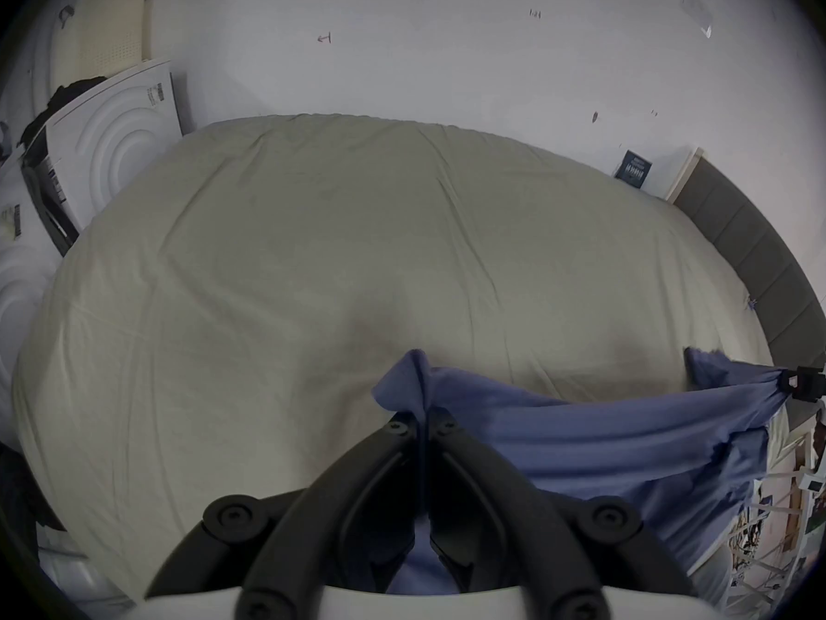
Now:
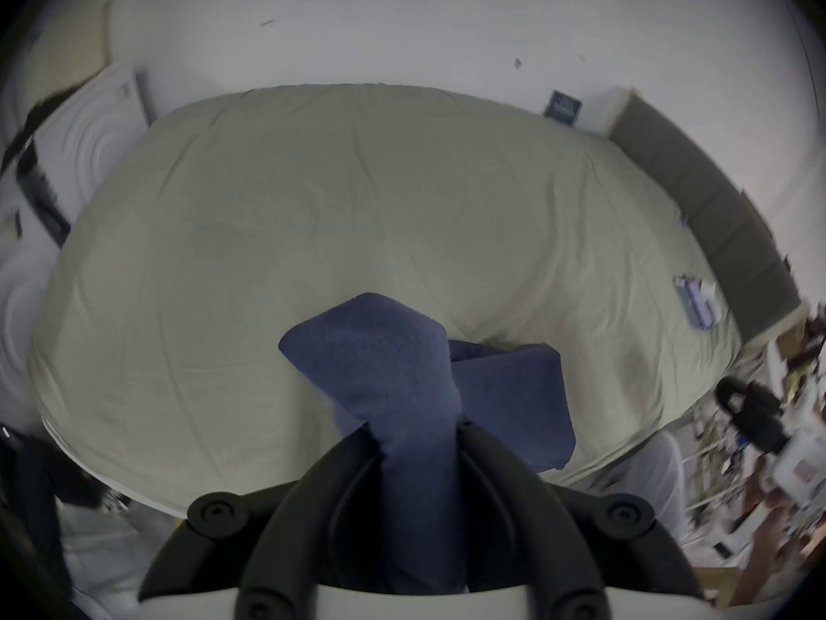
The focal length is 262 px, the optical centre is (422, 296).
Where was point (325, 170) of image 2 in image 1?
[429, 232]
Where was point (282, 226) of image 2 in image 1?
[380, 325]
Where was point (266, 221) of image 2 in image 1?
[350, 310]
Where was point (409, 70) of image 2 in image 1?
[485, 110]
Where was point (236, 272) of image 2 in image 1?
[306, 402]
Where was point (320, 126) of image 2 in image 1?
[402, 162]
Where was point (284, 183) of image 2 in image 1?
[371, 243]
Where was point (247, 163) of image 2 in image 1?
[305, 197]
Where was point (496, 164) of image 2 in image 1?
[615, 248]
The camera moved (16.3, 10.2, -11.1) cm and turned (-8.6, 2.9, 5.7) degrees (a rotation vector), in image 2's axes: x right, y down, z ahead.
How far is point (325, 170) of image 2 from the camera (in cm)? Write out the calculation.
In image 1: (429, 232)
Lens distortion: too large to triangulate
Depth by eye: about 43.3 cm
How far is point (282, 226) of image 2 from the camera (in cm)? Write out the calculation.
In image 1: (380, 325)
Lens distortion: too large to triangulate
Depth by eye: about 35.5 cm
